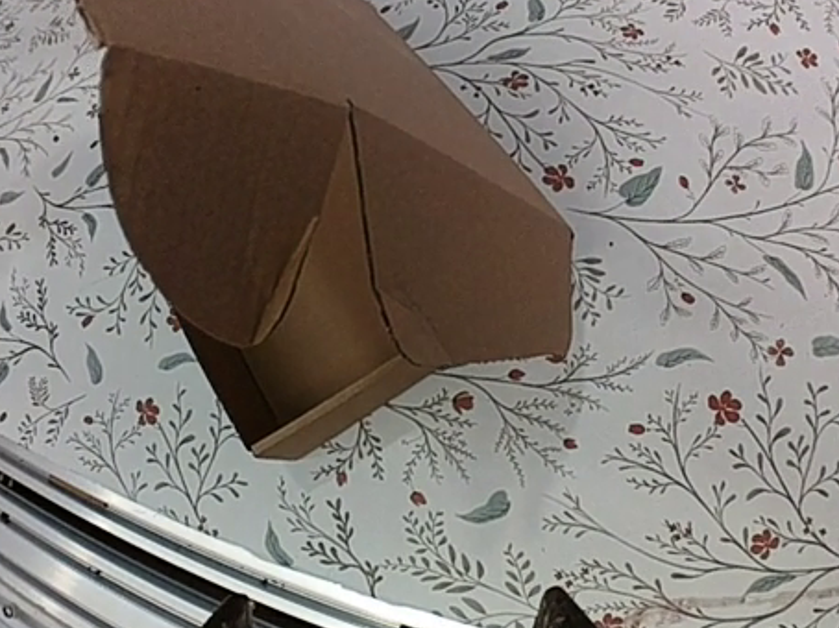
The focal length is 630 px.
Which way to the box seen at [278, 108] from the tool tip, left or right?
left
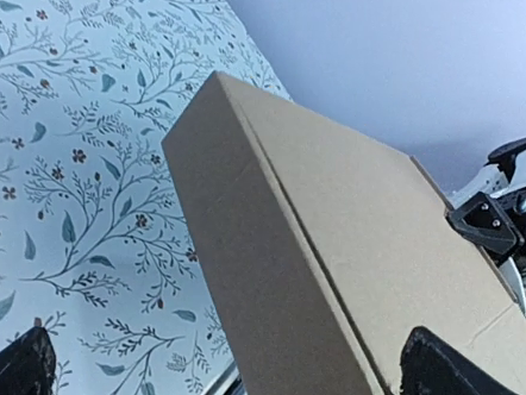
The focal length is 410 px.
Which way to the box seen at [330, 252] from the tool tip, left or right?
right
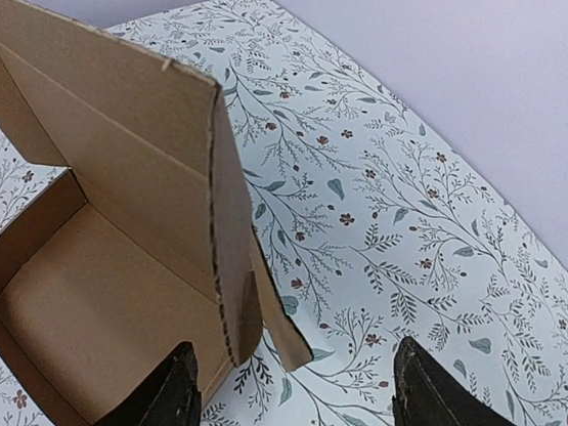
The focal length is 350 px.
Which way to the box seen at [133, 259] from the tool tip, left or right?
left
